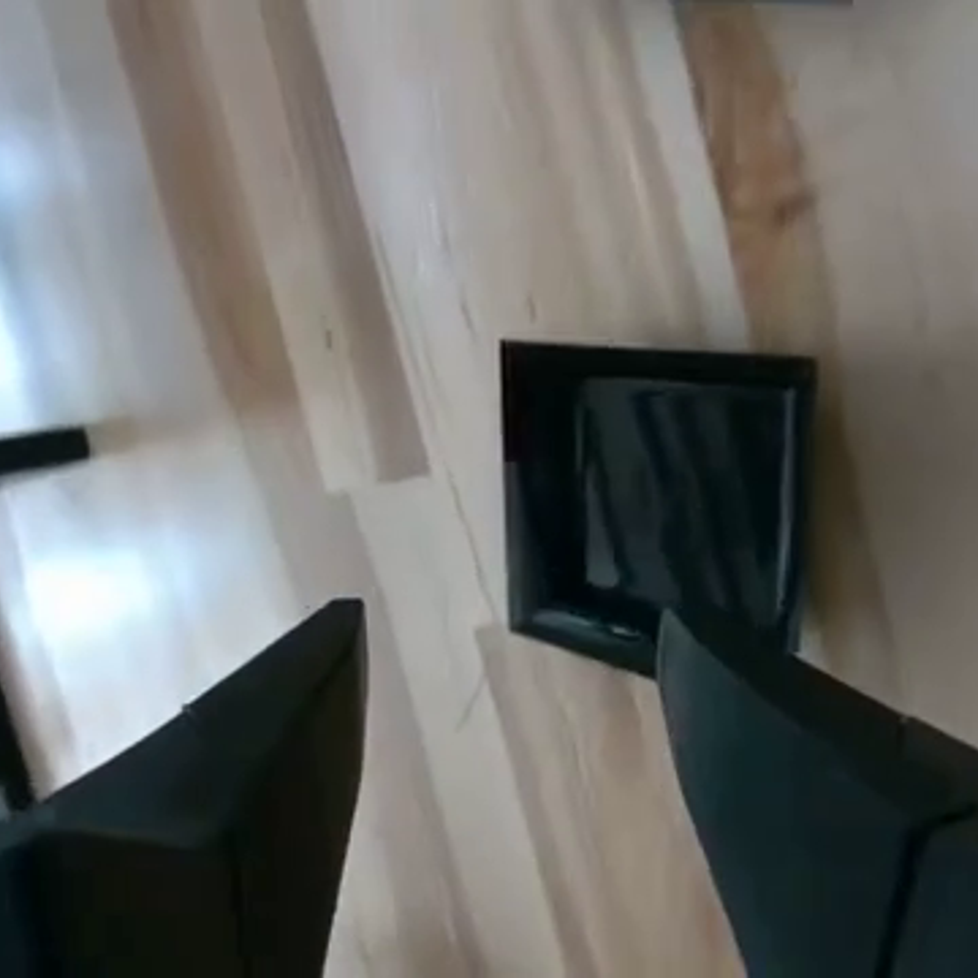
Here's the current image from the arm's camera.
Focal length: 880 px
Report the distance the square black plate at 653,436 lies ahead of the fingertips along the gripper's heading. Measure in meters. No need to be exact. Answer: 0.06 m
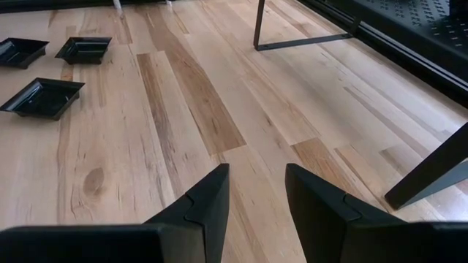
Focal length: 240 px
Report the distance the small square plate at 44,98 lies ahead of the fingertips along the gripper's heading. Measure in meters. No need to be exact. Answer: 0.18 m
